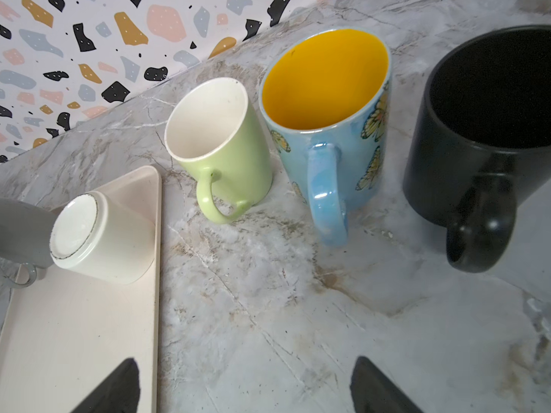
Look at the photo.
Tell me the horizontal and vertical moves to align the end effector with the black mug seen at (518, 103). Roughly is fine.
18cm to the right, 8cm up
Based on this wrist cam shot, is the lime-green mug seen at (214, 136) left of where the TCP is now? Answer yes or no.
Yes
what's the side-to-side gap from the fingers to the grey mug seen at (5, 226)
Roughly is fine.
32cm to the left
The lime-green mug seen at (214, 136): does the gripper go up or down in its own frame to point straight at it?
Up
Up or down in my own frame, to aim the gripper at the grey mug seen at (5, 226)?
Down
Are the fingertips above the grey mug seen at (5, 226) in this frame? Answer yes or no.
No
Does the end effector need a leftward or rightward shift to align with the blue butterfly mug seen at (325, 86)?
Right
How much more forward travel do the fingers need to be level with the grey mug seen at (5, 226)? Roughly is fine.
~23cm
